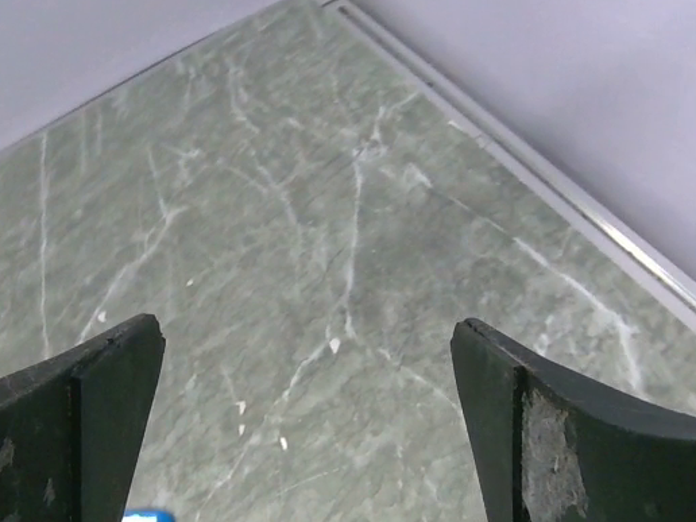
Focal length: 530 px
Depth to pixel column 335, row 109, please. No need to be exact.

Approx. 19 inches

How far off is pixel column 11, row 154 from pixel column 73, row 501? No need to be exact.

Approx. 22 inches

Depth of pixel column 73, row 501 from the viewer? No need to be exact.

Approx. 4 inches

